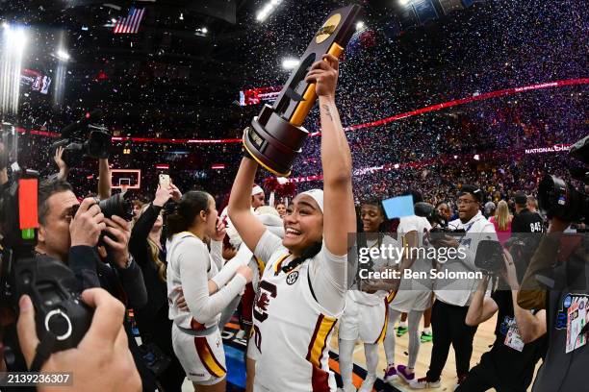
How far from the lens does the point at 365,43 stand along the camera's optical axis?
1145 cm

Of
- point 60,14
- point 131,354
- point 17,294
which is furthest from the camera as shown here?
point 60,14

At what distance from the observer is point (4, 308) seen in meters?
0.81

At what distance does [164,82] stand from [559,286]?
2047 centimetres

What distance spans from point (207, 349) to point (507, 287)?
1794 millimetres

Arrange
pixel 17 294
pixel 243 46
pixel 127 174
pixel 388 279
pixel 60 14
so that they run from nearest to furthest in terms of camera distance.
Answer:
pixel 17 294
pixel 388 279
pixel 60 14
pixel 243 46
pixel 127 174

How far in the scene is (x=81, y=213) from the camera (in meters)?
1.03

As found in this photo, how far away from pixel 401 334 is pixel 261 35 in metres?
12.1

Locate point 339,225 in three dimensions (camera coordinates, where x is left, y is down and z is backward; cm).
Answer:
(-15, 10, -140)

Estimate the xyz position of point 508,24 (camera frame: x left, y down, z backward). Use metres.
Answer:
(-6.47, -5.19, -12.76)

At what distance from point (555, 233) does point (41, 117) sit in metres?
22.4

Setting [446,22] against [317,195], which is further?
[446,22]

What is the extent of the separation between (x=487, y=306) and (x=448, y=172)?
18.7 metres

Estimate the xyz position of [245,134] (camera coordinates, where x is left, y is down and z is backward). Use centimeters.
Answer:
(17, -21, -147)

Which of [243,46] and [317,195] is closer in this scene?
[317,195]

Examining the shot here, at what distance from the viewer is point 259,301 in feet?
5.64

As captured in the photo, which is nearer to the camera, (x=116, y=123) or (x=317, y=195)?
(x=317, y=195)

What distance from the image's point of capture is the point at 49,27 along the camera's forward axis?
9.87 metres

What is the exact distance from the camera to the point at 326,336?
161 cm

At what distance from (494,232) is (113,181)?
1964cm

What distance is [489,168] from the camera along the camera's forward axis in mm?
19516

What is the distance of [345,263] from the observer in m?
1.45

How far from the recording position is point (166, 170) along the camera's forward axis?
2588cm
